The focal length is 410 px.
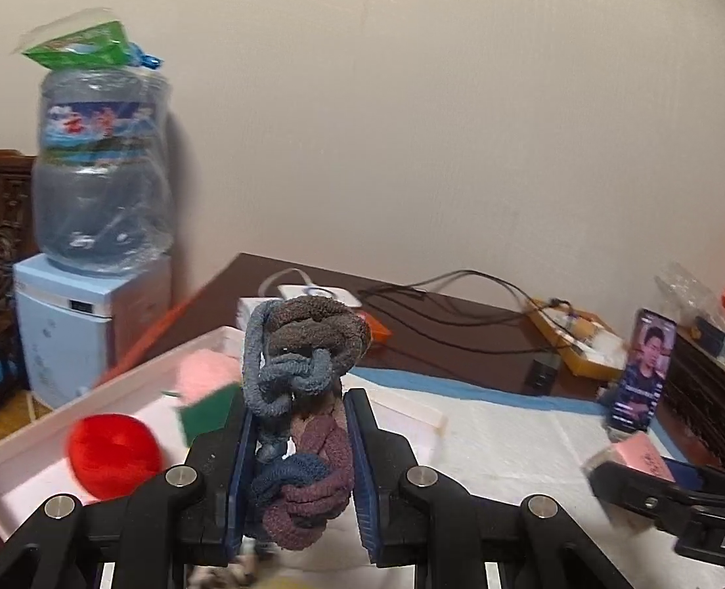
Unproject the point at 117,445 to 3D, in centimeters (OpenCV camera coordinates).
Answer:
(-15.3, 9.7, 20.9)

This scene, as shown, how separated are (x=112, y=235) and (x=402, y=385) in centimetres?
54.7

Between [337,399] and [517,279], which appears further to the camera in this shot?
[517,279]

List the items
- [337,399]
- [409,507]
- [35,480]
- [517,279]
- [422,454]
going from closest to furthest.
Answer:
[409,507] < [337,399] < [35,480] < [422,454] < [517,279]

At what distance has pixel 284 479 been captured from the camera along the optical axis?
8.5 centimetres

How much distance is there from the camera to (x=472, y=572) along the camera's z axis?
5.1cm

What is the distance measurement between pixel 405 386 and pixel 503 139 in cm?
57.7

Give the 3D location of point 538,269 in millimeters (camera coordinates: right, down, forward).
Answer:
(401, -57, 855)

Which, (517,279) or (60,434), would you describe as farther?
(517,279)

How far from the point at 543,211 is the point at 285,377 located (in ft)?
2.78

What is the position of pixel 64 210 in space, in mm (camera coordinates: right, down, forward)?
(-510, -153, 552)

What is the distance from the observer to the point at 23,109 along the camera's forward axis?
2.322 ft

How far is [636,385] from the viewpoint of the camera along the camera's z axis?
445mm

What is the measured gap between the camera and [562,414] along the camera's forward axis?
18.86 inches

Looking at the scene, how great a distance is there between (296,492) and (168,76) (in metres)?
0.91

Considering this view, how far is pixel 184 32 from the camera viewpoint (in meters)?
0.68

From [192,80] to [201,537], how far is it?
34.96 inches

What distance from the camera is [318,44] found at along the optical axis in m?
0.70

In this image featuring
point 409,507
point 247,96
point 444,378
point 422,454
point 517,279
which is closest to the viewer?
point 409,507

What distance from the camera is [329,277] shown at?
80.2 centimetres

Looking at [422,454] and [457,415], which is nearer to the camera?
[422,454]

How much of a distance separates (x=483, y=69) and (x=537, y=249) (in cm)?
39.9

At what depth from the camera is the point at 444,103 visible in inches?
29.26
